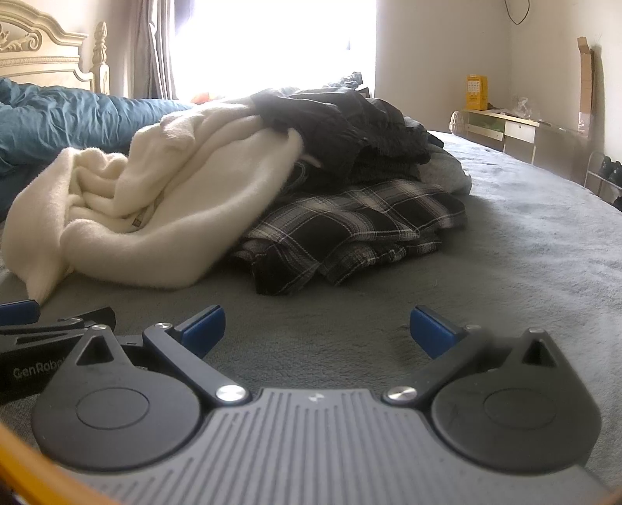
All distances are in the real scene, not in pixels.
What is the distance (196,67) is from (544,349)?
8.247ft

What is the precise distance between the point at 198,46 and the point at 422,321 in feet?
8.253

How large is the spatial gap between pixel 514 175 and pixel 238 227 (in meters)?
0.622

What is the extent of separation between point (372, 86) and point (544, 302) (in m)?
2.133

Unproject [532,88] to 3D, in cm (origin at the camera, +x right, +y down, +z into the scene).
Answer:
(159.3, -119.1, 150.1)

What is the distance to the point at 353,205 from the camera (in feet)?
0.707

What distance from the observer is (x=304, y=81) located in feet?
7.127

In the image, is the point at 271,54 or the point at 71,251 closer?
the point at 71,251

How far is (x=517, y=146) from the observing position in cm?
139.7

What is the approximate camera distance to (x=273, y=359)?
132 millimetres

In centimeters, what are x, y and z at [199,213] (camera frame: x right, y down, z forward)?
(-8.6, -2.5, 19.5)

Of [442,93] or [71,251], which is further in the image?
[442,93]

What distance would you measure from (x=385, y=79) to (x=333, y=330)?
84.04 inches

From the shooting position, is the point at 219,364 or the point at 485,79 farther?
the point at 485,79

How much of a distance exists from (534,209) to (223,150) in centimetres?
42.9

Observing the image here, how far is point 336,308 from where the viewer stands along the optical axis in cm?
16.8

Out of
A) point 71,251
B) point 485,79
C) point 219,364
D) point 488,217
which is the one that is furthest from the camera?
point 485,79

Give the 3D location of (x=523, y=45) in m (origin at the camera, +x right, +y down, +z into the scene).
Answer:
(1.597, -1.588, 1.432)

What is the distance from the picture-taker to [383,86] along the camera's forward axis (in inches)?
72.52

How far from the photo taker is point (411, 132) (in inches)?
12.63

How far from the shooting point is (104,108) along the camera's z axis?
61.9 centimetres

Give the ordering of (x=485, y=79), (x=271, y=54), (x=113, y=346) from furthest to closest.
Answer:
(x=271, y=54), (x=485, y=79), (x=113, y=346)

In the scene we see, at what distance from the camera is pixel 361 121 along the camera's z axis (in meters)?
0.282
